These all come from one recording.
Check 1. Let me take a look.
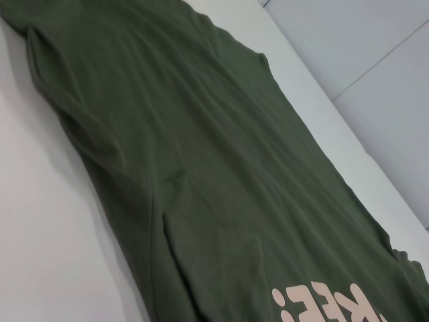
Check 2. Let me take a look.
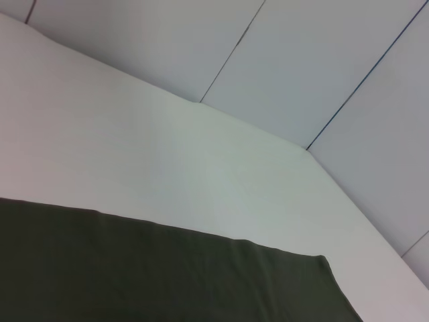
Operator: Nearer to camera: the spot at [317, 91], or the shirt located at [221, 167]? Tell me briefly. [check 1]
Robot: It's the shirt located at [221, 167].
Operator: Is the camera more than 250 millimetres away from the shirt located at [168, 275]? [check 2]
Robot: yep
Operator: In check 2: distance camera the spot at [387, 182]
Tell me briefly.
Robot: Somewhere near 987 millimetres.
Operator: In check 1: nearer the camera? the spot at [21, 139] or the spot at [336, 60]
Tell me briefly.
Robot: Pretty sure it's the spot at [21, 139].
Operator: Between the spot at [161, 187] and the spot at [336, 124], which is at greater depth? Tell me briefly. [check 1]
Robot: The spot at [336, 124] is further.
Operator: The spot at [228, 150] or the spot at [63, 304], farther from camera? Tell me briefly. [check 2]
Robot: Farther: the spot at [228, 150]
